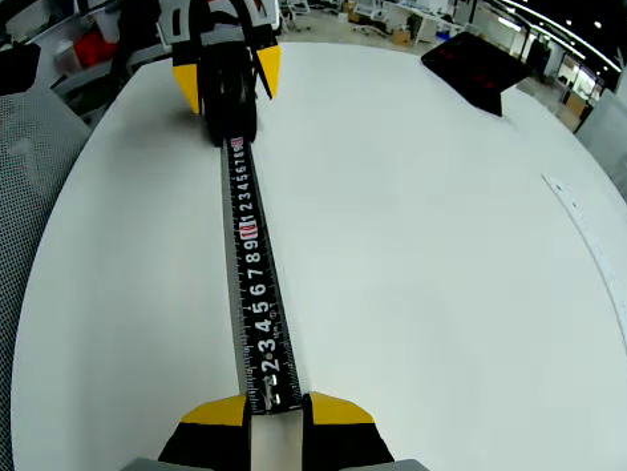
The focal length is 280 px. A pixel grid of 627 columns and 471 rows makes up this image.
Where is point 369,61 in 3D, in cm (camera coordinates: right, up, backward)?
(10.6, 29.8, -41.3)

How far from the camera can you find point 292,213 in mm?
190

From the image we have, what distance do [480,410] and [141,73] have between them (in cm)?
62.9

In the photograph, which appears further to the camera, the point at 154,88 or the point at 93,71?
the point at 93,71

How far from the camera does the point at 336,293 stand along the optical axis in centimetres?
15.8

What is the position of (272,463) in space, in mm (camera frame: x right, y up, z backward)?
(-15, -106, -98)

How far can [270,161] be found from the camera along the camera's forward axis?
0.22 m

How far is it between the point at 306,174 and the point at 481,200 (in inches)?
6.28

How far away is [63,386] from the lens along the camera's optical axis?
97mm

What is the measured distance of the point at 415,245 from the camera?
0.18m

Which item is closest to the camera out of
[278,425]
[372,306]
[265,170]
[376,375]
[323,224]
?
[278,425]

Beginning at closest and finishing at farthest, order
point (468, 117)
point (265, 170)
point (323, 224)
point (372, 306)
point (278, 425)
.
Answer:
point (278, 425) → point (372, 306) → point (323, 224) → point (265, 170) → point (468, 117)

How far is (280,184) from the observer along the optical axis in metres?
0.21

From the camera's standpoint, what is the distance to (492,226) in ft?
0.67

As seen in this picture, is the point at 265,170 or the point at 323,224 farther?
the point at 265,170

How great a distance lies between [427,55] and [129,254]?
63.5 cm

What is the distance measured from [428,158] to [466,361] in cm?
18.2

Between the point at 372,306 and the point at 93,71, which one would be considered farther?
the point at 93,71

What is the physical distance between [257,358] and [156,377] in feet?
0.19

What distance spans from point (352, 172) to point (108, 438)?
247mm

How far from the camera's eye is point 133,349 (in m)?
0.12

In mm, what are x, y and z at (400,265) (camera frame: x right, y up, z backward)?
(56, -18, -173)

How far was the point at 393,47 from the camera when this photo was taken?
9.961 feet
